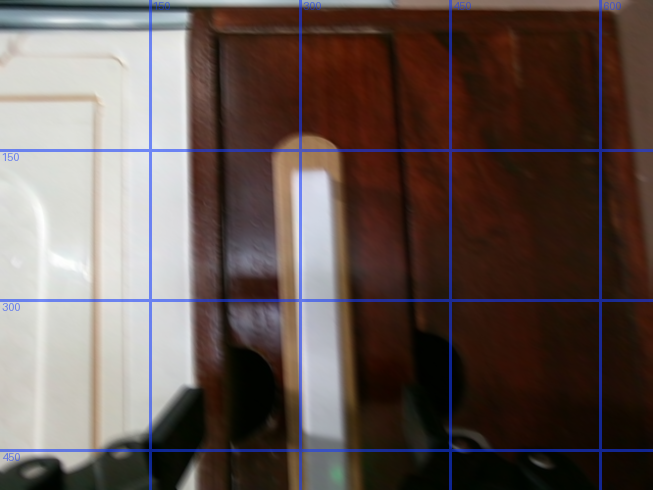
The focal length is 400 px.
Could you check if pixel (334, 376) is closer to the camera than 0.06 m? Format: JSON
{"value": false}
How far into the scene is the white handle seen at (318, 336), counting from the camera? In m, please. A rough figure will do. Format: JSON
{"value_m": 0.14}
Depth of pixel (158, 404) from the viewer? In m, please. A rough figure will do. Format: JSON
{"value_m": 0.17}
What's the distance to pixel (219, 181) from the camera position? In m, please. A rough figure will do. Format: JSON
{"value_m": 0.18}
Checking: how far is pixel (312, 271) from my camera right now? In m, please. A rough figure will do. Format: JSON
{"value_m": 0.14}
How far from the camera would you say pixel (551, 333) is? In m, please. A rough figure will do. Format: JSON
{"value_m": 0.18}
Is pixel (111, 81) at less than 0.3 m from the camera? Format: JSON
{"value": true}
